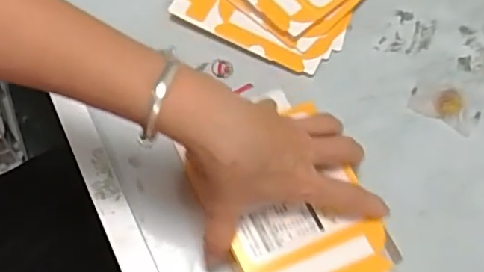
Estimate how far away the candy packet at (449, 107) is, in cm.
46.1
